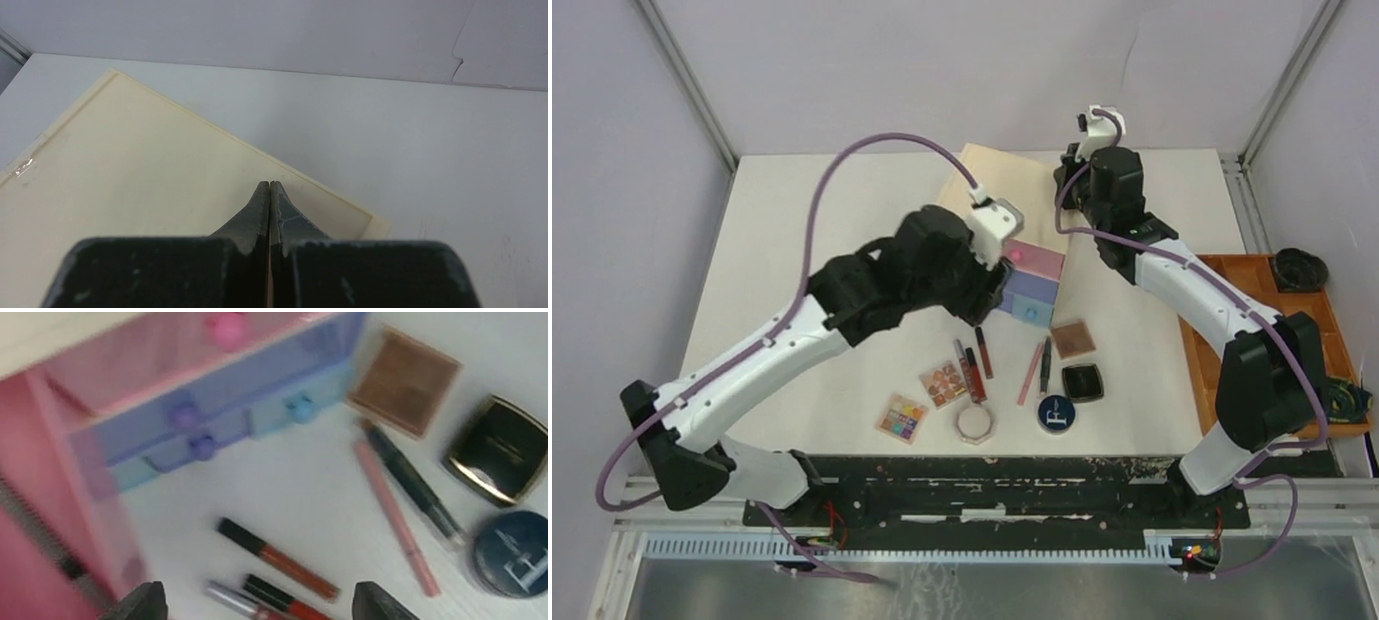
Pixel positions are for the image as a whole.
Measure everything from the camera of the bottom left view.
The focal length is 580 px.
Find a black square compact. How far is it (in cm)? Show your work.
Location: (501, 449)
Endpoints: (474, 489), (528, 414)
Size in pixels = √((528 − 474)² + (489 − 414)²) = 92 px
Physical size ≈ 6.9 cm
Depth = focal length × physical size / size in pixels = 580 × 6.9 / 92 = 43.5 cm
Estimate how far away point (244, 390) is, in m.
0.350
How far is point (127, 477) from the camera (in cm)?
41.4
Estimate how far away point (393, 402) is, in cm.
44.4
